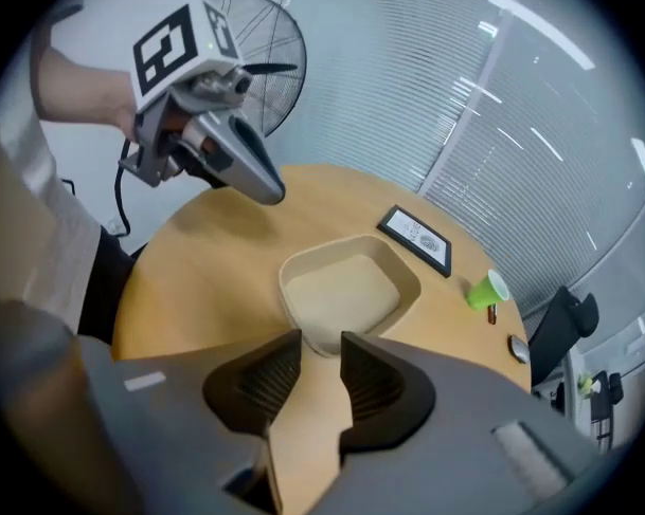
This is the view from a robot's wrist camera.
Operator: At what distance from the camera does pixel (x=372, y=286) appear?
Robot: 0.239 metres
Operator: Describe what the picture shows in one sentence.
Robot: A gripper's black fingers point toward a beige tray on a round wooden table, with a framed item and a cup nearby and someone holding another gripper device on the left.
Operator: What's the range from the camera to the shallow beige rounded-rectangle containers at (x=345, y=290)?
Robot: 0.228 metres
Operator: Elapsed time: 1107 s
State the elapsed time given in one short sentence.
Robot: The elapsed time is 1107 s.
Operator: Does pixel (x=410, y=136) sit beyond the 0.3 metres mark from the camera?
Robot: Yes
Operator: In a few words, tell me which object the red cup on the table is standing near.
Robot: The cup is green, not red.
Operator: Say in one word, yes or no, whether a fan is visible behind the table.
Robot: Yes
